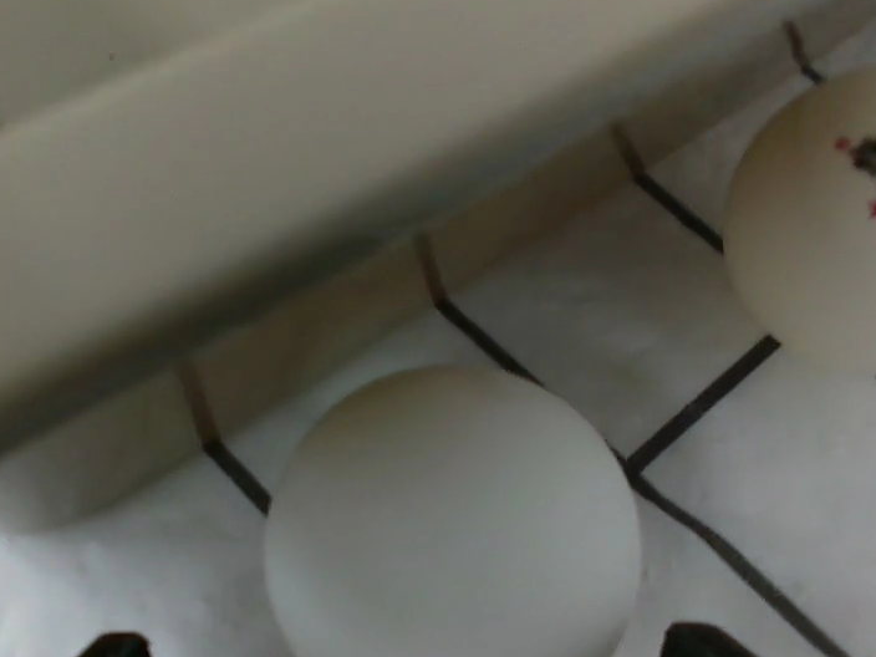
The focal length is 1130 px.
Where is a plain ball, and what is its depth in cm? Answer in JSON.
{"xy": [451, 525], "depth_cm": 11.1}
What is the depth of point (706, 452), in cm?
15.3
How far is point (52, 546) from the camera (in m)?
0.139
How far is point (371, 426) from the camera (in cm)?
11.8
